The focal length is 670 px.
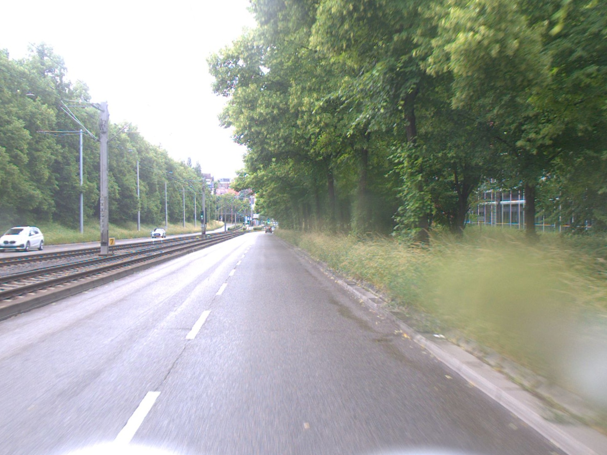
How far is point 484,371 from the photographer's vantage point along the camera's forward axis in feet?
22.3

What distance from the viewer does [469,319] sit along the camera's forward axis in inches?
316

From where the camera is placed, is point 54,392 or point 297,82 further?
point 297,82

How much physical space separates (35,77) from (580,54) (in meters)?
58.8

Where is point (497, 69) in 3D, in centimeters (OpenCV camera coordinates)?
(363, -281, 1273)

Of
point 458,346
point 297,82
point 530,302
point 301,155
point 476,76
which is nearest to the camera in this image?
point 530,302

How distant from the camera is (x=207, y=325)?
34.2 ft

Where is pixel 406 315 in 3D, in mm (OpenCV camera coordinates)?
(1626, 1333, 10763)

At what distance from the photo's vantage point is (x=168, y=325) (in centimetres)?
1029

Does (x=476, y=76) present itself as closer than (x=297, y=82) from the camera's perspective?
Yes

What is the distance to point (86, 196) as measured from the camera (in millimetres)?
73270

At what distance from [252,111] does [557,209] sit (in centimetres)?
2386

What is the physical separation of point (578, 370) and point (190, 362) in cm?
405

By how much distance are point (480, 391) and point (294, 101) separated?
18.5 metres

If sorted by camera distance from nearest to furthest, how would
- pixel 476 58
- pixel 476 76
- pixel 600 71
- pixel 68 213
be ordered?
pixel 476 58
pixel 476 76
pixel 600 71
pixel 68 213

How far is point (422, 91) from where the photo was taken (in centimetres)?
1738

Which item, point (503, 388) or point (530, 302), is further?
point (530, 302)

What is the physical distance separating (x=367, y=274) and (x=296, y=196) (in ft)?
122

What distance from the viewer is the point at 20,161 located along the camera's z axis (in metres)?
51.1

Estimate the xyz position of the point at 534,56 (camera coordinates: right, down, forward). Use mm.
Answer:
(4327, -3049, 12738)

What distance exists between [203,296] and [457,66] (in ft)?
22.7

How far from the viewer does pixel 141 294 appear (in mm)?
14848

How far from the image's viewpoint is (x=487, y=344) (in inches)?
296
